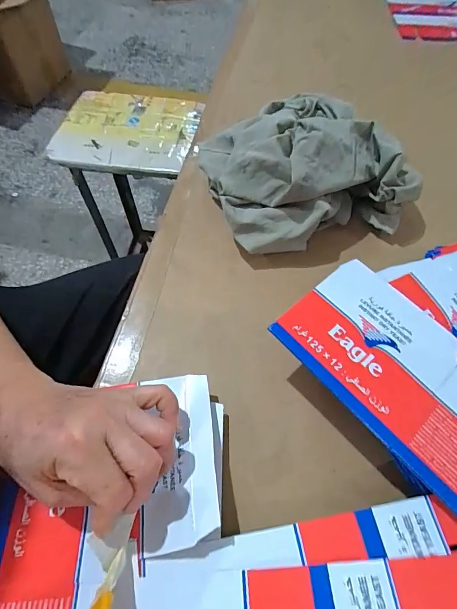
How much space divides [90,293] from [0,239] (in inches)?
46.59

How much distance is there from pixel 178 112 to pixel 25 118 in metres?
1.204

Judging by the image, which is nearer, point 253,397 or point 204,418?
point 204,418

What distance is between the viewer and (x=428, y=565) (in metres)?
0.211

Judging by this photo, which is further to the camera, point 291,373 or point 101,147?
point 101,147

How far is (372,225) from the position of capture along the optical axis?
0.381 meters

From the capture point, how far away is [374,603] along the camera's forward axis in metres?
0.203

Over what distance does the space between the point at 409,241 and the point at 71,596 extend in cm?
40.6

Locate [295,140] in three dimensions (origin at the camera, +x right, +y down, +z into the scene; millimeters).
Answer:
(63, -152, 332)

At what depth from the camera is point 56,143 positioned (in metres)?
0.689

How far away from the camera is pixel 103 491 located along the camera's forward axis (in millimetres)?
186

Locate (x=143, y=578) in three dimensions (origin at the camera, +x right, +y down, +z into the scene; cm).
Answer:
(-5.1, 16.5, 21.2)

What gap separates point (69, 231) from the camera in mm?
1302

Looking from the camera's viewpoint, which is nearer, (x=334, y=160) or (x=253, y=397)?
(x=253, y=397)

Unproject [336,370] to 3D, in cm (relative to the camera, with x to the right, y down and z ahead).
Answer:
(7.7, 4.7, 25.1)

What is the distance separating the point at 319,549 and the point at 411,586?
0.055 meters

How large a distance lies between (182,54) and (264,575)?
2315 mm

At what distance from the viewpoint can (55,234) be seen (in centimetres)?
129.9

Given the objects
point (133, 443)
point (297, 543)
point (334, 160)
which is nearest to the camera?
point (133, 443)

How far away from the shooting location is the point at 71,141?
0.698 metres

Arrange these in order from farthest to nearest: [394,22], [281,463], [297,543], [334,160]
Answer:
[394,22] > [334,160] > [281,463] > [297,543]

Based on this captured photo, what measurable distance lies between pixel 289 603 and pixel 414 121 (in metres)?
0.825

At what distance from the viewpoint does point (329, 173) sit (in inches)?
13.13
